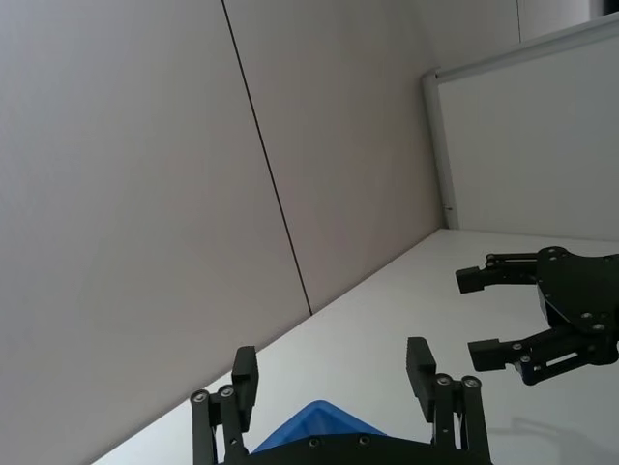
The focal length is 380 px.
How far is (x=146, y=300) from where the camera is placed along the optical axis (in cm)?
49.4

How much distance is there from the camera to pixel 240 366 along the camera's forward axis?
0.539 feet

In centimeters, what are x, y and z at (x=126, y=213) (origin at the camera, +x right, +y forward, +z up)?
(-23.0, 47.2, 1.6)

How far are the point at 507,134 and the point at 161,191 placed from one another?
2.030ft

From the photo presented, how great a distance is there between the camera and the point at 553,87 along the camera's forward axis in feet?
2.084

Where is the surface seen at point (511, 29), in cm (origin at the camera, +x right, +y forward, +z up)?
(54.8, 103.4, 53.9)

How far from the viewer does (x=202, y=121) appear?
20.88 inches

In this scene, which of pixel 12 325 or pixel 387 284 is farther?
pixel 387 284

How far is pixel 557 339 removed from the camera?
20.6cm

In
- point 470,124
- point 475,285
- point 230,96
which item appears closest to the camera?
point 475,285

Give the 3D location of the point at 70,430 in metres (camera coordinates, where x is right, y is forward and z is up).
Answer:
(-0.283, 0.444, -0.239)

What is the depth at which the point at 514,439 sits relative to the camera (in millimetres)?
354

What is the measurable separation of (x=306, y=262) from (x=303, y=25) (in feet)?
1.287

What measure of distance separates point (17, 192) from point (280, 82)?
15.06 inches

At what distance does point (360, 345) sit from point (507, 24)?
966mm

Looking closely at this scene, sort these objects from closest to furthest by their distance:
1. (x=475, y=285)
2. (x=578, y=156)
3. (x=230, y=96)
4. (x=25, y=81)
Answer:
(x=475, y=285) < (x=25, y=81) < (x=230, y=96) < (x=578, y=156)

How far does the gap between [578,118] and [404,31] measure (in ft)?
1.193

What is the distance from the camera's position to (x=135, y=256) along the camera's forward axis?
1.583 feet

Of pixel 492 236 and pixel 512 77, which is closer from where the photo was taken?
pixel 512 77

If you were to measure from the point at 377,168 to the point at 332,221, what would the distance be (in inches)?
6.06

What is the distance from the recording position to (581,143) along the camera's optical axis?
2.084 feet

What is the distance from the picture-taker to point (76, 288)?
0.441 metres

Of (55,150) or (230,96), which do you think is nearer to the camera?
(55,150)
